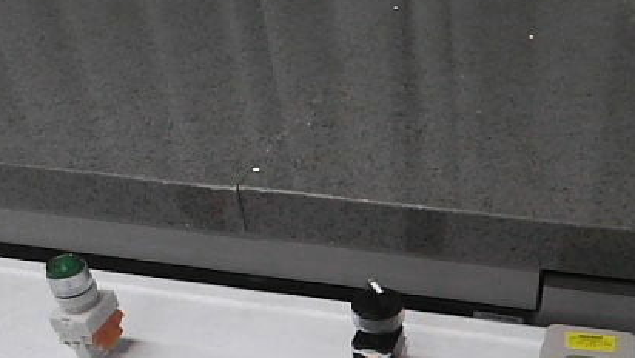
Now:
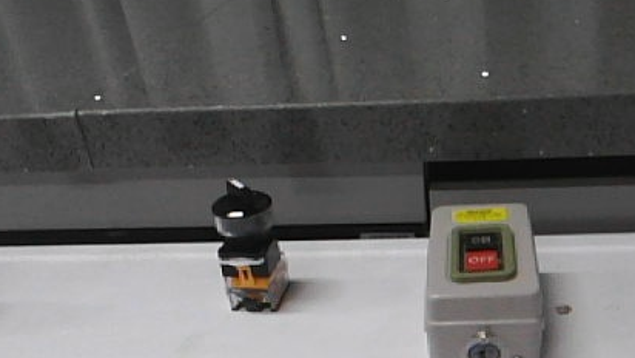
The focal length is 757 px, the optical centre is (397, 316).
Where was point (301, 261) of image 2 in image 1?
[419, 336]
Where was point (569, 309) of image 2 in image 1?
out of view
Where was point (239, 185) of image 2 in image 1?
[378, 290]
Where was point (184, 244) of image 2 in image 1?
[315, 300]
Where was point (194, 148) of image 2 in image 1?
[337, 229]
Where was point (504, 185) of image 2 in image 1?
[615, 294]
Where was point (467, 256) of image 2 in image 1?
out of view
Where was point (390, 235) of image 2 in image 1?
[501, 317]
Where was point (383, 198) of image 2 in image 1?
[499, 286]
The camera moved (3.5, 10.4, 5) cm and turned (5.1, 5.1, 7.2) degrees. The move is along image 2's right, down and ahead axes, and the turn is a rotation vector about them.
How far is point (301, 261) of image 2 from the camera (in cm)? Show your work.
Same point in image 1: (419, 336)
Lens distortion: small
With the camera's turn undone = (419, 336) rotated by (-5.1, -5.1, -7.2) degrees = (358, 405)
Shift in y = 405 - 261 = 144 px
Pixels from centre = 405 - 316 = 89 px
Depth = (focal length * move down - pixels from centre * move ahead) / shift = (757 * 10.4 - 89 * 5) / 144 = (7872.8 - 445) / 144 = 7427.8 / 144 = 51.6 cm
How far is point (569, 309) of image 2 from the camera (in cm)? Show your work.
Same point in image 1: out of view, so can't triangulate
Depth ~ 43.8 cm
